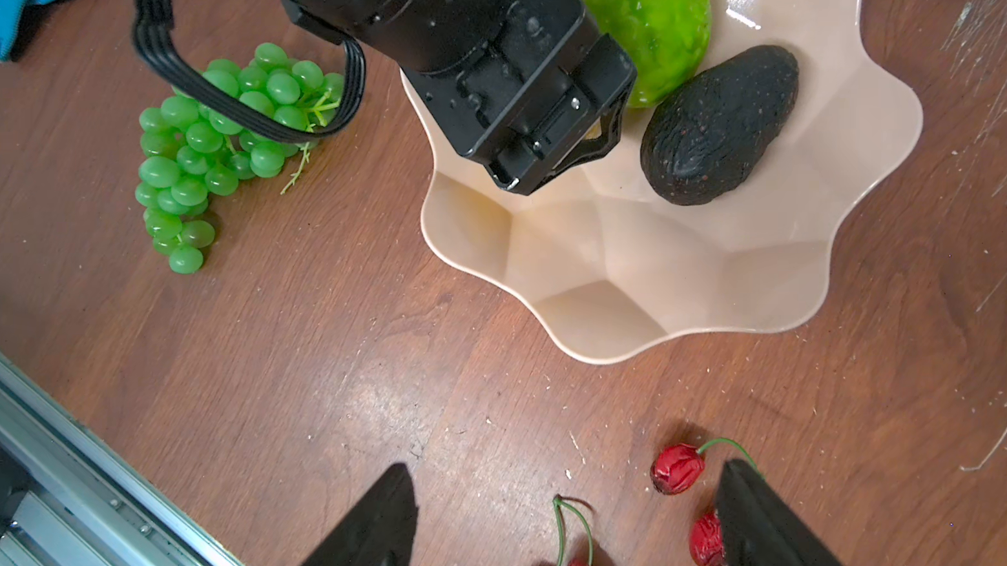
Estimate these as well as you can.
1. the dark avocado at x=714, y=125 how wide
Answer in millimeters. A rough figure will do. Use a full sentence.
A grasp on the dark avocado at x=714, y=125 requires a jaw opening of about 53 mm.
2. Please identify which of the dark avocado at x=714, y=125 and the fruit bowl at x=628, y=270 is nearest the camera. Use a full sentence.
Between the fruit bowl at x=628, y=270 and the dark avocado at x=714, y=125, the nearer to the camera turns out to be the dark avocado.
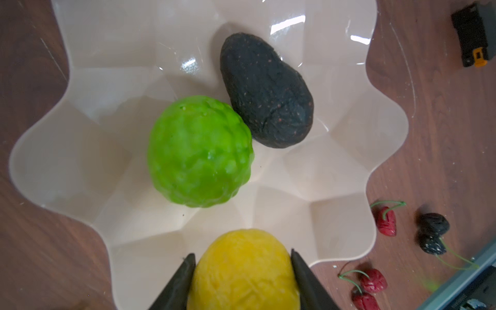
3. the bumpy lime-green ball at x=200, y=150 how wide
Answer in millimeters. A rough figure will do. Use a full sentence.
A grasp on the bumpy lime-green ball at x=200, y=150 requires a jaw opening of about 67 mm.
